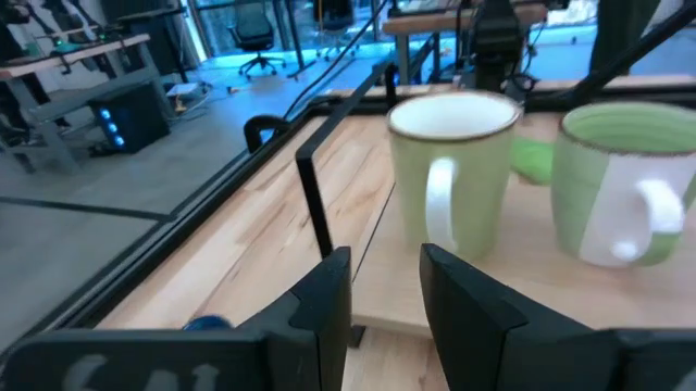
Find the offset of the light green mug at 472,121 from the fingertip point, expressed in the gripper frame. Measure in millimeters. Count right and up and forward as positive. (84, 19, 184)
